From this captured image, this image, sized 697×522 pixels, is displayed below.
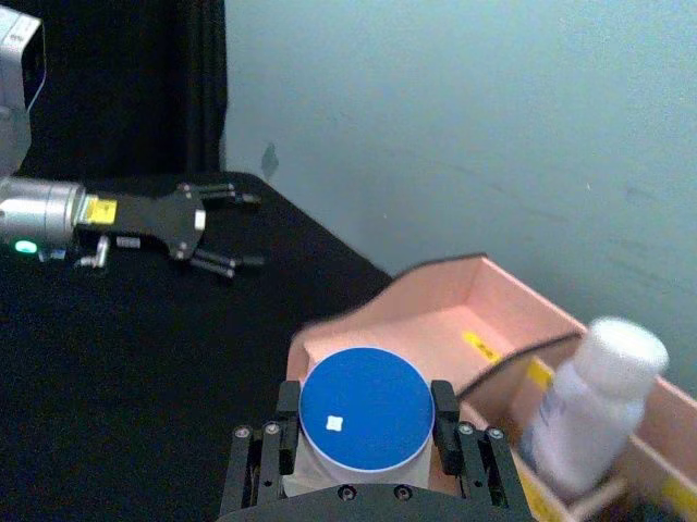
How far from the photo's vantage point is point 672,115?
31.7 centimetres

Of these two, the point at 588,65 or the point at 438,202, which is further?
the point at 438,202

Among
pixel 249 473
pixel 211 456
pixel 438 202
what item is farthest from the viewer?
pixel 438 202

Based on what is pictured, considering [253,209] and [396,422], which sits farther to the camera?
[253,209]

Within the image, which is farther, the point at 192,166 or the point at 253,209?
the point at 192,166

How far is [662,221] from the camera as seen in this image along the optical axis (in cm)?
33.5

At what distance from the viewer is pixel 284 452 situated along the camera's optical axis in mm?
131

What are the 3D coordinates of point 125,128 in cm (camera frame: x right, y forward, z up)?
(-45.0, 87.0, 27.1)

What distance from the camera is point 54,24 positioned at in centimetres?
73.5

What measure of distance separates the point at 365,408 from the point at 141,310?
0.391 meters

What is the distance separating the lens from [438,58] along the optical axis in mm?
477

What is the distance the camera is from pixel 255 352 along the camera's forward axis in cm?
43.7

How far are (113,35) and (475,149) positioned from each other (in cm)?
71.9

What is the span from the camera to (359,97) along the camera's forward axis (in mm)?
594

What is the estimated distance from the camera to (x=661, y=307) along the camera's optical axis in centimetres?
34.7

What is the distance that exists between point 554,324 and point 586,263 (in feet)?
0.310

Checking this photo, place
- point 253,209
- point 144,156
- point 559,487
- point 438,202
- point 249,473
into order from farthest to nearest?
point 144,156 → point 438,202 → point 253,209 → point 559,487 → point 249,473

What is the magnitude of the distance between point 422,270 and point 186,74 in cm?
74.9

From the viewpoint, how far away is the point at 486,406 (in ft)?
0.955

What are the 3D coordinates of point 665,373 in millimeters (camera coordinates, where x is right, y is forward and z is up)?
(267, 354, -94)

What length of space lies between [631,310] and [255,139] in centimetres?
72.4

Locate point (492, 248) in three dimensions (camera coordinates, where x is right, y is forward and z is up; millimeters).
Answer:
(161, 469, 14)

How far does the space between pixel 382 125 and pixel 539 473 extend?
1.472 ft
